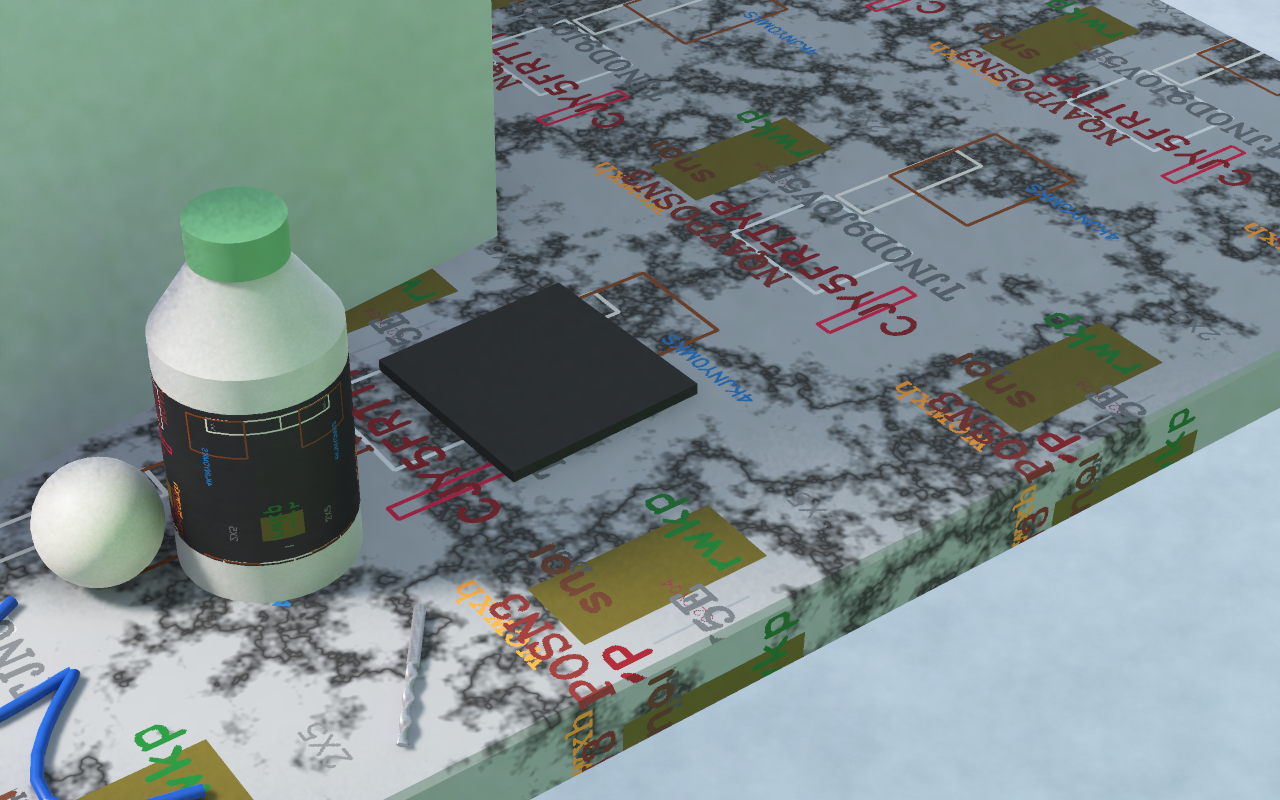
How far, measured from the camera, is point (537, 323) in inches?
30.68

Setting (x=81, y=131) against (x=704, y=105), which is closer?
(x=81, y=131)

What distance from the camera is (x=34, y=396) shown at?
0.70 metres

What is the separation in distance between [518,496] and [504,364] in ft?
0.22

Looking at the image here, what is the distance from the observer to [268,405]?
2.043 ft

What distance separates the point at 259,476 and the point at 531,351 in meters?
0.15

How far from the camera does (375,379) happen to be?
0.76 meters

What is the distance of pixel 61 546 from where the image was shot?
0.65m

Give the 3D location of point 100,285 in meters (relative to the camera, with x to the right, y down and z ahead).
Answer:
(-0.174, -0.037, 0.703)

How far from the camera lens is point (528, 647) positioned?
0.65m

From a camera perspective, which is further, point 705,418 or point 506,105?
point 506,105

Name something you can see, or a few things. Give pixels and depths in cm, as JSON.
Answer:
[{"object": "ball", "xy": [97, 522], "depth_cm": 64.5}]

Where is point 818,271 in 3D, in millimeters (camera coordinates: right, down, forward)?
(67, -48, 817)

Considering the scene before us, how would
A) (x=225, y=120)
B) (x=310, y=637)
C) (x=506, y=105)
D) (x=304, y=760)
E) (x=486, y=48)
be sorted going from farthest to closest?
(x=506, y=105) → (x=486, y=48) → (x=225, y=120) → (x=310, y=637) → (x=304, y=760)

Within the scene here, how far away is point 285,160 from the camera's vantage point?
29.00 inches

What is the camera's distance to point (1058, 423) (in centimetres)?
74.5

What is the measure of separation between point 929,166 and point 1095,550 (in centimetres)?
122.8

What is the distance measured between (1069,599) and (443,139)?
1317mm
